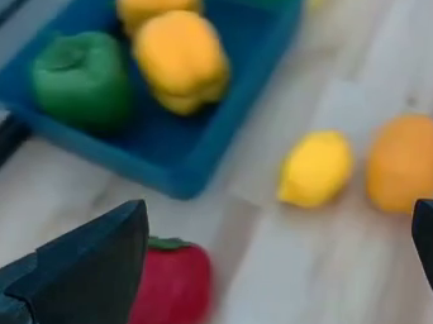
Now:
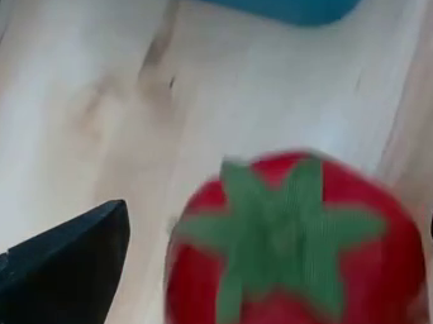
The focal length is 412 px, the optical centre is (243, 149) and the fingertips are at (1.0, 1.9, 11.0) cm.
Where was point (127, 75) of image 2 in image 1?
[77, 210]
